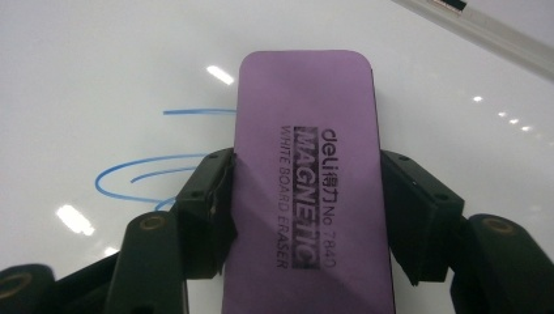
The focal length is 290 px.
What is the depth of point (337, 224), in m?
0.080
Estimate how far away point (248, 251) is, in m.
0.080
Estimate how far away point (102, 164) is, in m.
0.127
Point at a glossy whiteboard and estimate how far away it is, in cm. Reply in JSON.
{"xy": [118, 107], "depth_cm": 13.6}
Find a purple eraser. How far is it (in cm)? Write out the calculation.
Location: (309, 264)
Endpoints: (234, 182), (380, 182)
Apparent size = 380 - 234 = 146 px
Physical size ≈ 4.3 cm
Distance = focal length * physical size / apparent size = 290 * 4.3 / 146 = 8.5 cm
